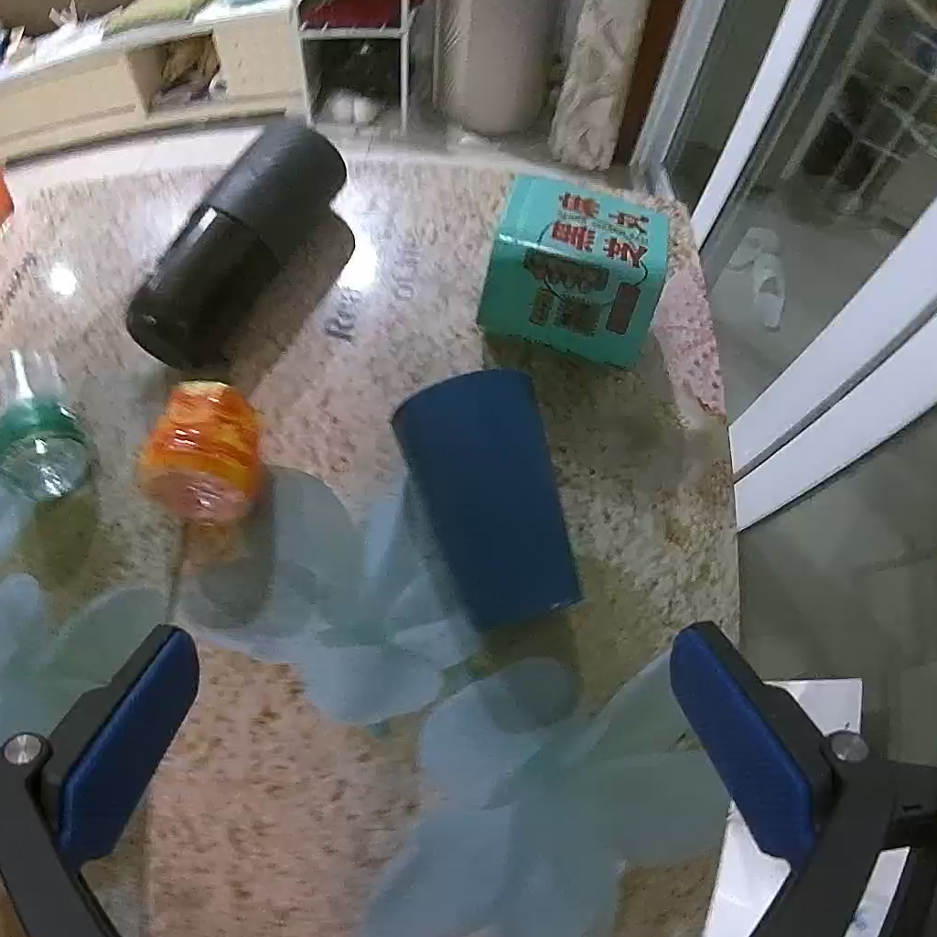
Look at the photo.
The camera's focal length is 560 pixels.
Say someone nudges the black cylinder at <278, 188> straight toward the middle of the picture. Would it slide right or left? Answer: right
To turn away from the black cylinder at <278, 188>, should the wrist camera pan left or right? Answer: right
